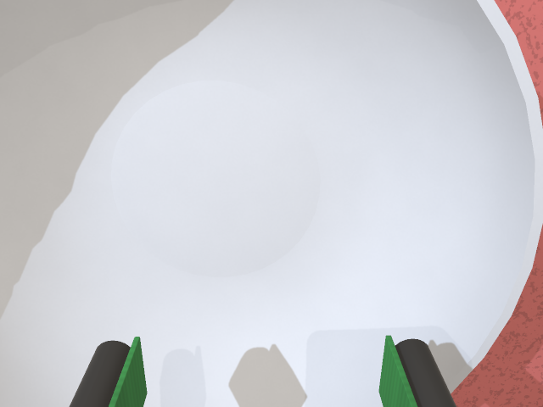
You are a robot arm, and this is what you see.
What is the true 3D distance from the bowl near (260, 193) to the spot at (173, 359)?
~0.073 m
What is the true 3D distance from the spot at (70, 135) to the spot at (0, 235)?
~0.041 m
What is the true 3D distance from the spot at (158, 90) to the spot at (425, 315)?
~0.117 m
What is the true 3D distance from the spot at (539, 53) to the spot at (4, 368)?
~0.204 m
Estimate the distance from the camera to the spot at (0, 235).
~0.160 m
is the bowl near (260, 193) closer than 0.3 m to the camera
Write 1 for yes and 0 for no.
1
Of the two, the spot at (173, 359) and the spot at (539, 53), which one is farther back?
the spot at (173, 359)
